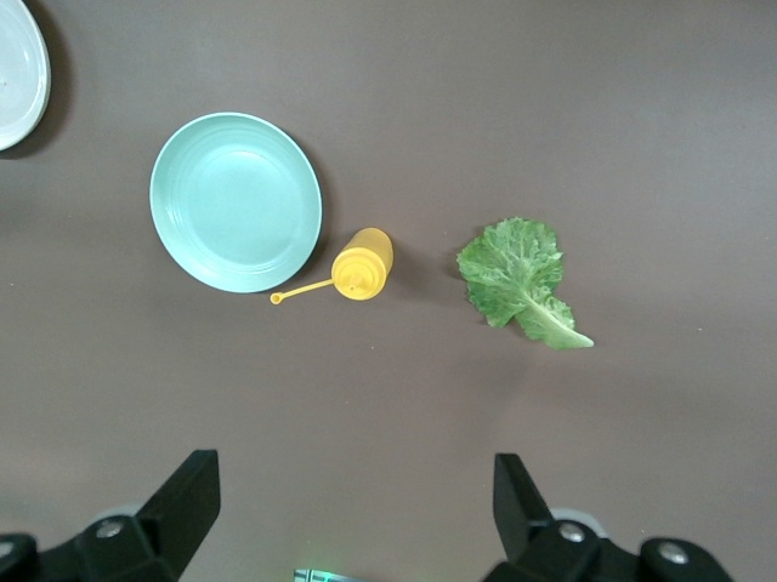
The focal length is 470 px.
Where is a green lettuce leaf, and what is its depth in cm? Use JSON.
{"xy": [511, 267], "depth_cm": 51.9}
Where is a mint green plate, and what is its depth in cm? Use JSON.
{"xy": [236, 194], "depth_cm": 53.8}
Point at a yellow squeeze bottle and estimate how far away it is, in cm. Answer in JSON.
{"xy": [362, 263], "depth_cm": 40.3}
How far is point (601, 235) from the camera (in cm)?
52.0
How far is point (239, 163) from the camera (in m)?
0.528
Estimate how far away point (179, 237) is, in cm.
54.5
